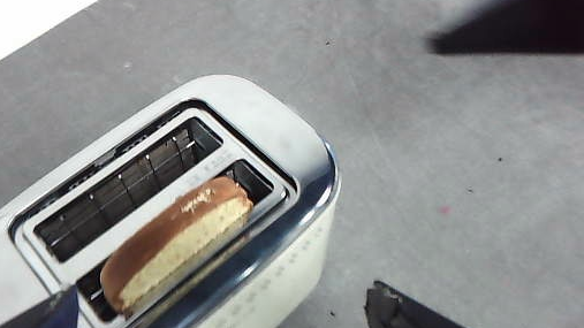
Does the brown crust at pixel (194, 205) appear on the left or right relative to the tool tip?
Answer:
left
Depth reading at the brown crust? (in cm) Just the number.
Answer:
29.2
